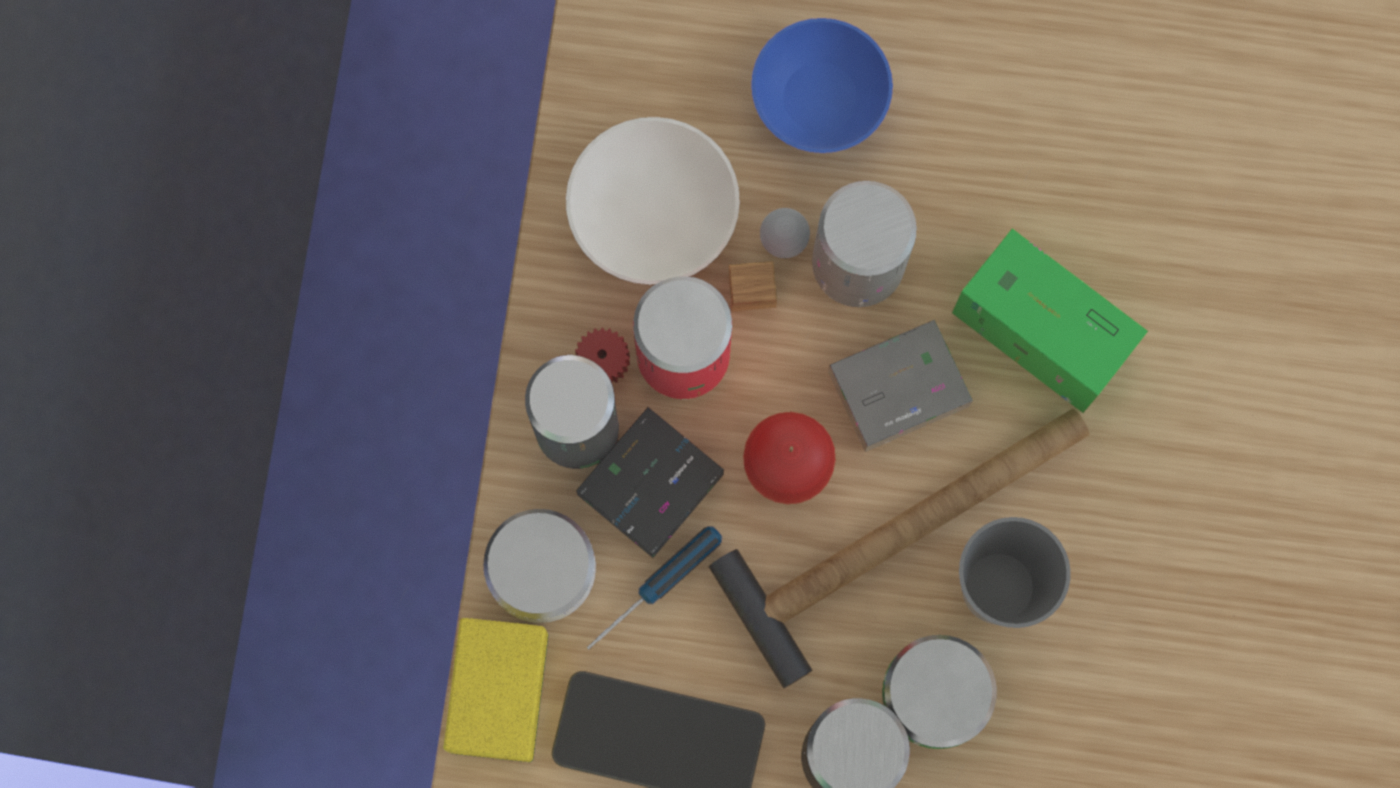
depth of the spot at <905, 36>
A rough figure will do. Tell me briefly. Answer: Around 1.9 m.
Quick one: depth of the bowl at <822, 85>? A rough figure will do. Tell me briefly. Answer: 1.9 m from the camera.
Distance between the spot at <752, 366> and the hammer at <877, 546> please
A rough figure will do. Tell me briefly. Answer: It comes to 0.2 m.
